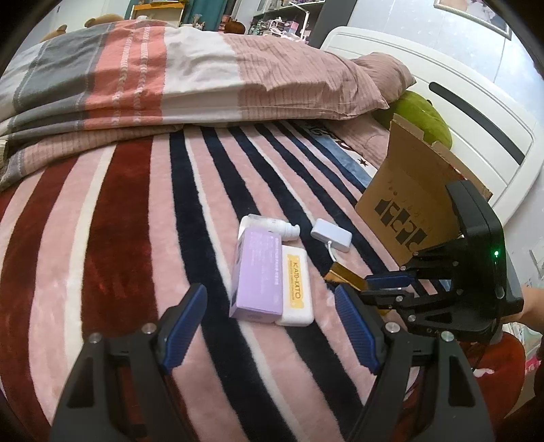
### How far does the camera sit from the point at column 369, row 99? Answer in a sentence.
Relative to the camera, the point at column 369, row 99 sits at a depth of 450 millimeters.

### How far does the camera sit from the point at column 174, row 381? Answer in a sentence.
Relative to the camera, the point at column 174, row 381 sits at a depth of 110 millimeters.

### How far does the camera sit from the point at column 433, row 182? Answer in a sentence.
Relative to the camera, the point at column 433, row 182 sits at a depth of 191 millimeters.

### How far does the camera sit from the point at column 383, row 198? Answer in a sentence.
Relative to the camera, the point at column 383, row 198 sits at a depth of 280 millimeters.

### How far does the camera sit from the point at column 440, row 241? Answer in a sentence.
Relative to the camera, the point at column 440, row 241 sits at a depth of 206 millimeters.

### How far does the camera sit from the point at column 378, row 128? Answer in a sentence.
Relative to the camera, the point at column 378, row 128 sits at a depth of 589 millimeters.

